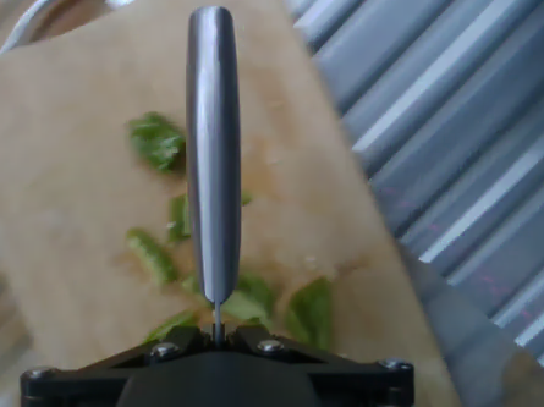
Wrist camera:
Input: Compute the real length of the handle at pixel x=213, y=76. (Unit: meters) No need to be exact.
Output: The actual length of the handle at pixel x=213, y=76 is close to 0.08 m.
Input: Depth reading at the board at pixel x=33, y=113 (meters)? No need to be exact.
Output: The depth of the board at pixel x=33, y=113 is 0.35 m.
Input: narrower than 0.03 m, the handle at pixel x=213, y=76?
Output: Yep
